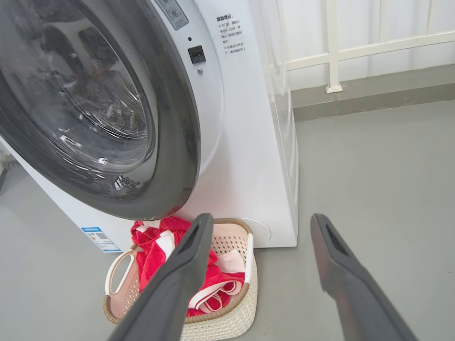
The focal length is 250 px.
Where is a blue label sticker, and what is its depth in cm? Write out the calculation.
Position in the image: (94, 233)
Endpoints: (88, 227), (113, 252)
Size in the image = sqrt((113 - 88)^2 + (252 - 227)^2) = 35 px
Actual size: about 10.4 cm
Depth = focal length * actual size / size in the image = 250 * 10.4 / 35 = 74.3 cm
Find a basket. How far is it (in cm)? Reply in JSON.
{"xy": [221, 325], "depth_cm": 40.0}
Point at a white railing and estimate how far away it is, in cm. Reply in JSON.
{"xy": [378, 47], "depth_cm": 104.3}
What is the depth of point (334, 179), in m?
0.777
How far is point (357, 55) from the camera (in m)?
1.061
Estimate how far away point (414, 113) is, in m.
0.958
